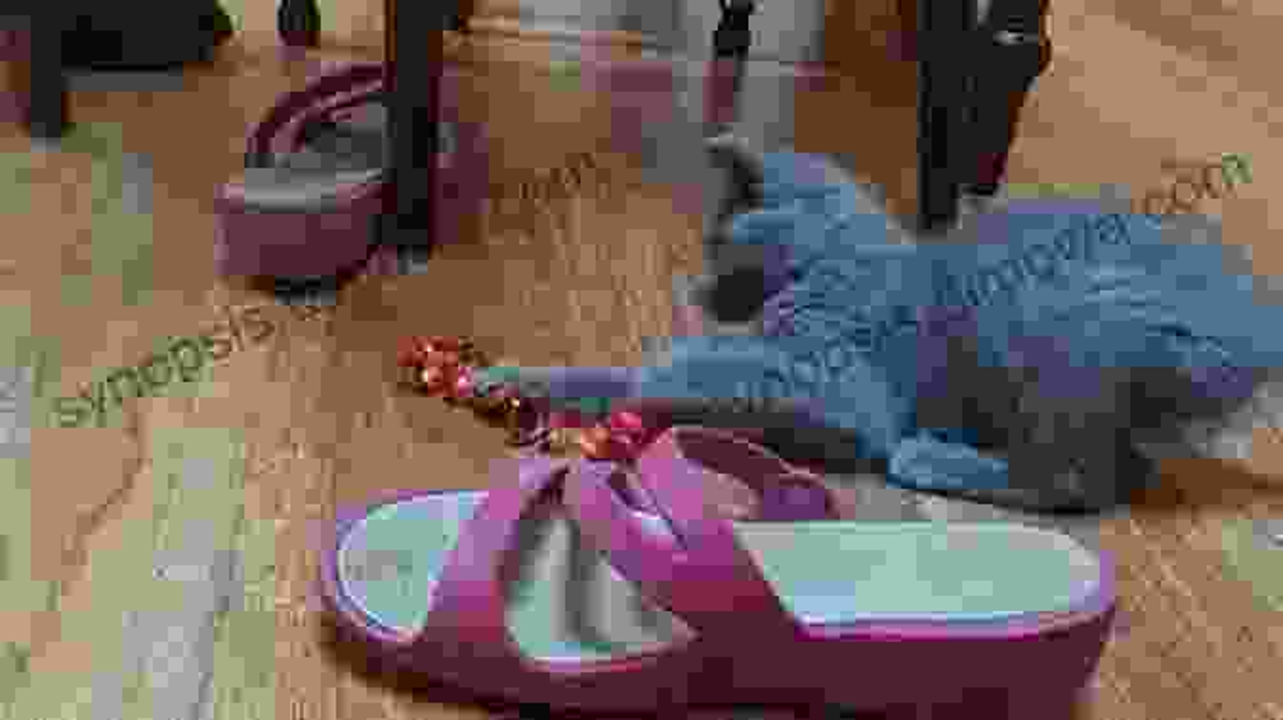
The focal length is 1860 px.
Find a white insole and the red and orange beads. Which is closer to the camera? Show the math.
White insole: pixel (785, 556), depth ≈ 57.9 cm
Red and orange beads: pixel (516, 409), depth ≈ 67.5 cm
Depths: 57.9 < 67.5
Closer: white insole
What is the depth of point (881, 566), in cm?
57.5
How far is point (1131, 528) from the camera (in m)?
0.656
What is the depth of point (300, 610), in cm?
58.1
